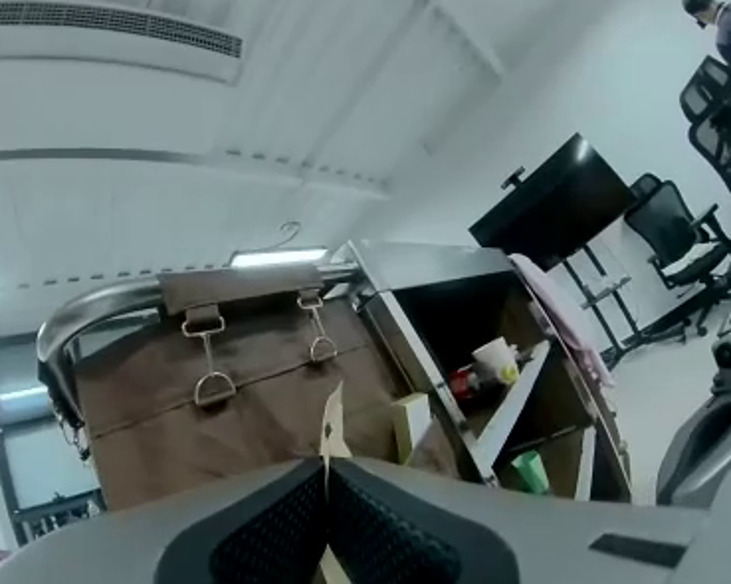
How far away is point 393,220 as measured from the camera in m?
3.750

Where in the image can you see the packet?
[333, 424]

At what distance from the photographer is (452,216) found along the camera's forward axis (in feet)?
11.018

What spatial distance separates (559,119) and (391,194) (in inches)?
82.39

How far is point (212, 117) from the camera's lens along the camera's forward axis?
1.567 m

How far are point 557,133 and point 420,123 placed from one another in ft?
4.666

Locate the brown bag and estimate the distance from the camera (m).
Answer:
[234, 428], 0.191 m

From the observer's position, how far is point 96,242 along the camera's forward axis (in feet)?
6.029

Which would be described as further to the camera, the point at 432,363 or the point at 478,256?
the point at 478,256

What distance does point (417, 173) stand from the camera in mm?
3573

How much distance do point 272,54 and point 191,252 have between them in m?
1.921

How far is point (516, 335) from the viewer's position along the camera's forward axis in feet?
3.073

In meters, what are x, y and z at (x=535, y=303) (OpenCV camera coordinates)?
(0.553, 0.034, 0.918)

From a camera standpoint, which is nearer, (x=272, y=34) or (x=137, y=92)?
(x=137, y=92)

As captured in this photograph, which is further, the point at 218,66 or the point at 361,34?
the point at 361,34

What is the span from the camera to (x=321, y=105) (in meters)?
2.241

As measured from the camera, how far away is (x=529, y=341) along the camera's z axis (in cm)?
90.4

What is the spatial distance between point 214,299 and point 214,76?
1.783 meters

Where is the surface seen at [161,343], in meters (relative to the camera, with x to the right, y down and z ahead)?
(-0.149, 0.037, 0.188)
